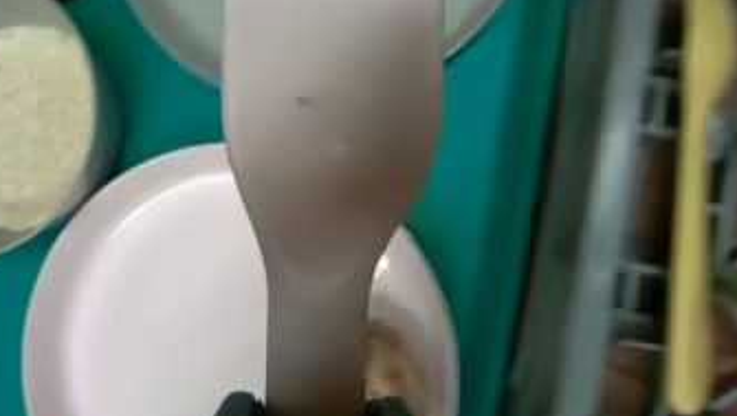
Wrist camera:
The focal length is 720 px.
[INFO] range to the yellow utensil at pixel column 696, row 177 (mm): 260
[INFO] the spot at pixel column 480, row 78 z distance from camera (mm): 300
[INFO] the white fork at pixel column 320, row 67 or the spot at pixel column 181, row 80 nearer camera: white fork at pixel column 320, row 67
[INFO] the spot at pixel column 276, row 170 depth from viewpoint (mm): 93
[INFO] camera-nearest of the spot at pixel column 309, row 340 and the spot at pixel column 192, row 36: spot at pixel column 309, row 340
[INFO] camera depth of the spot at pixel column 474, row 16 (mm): 293
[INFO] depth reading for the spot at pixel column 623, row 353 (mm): 287
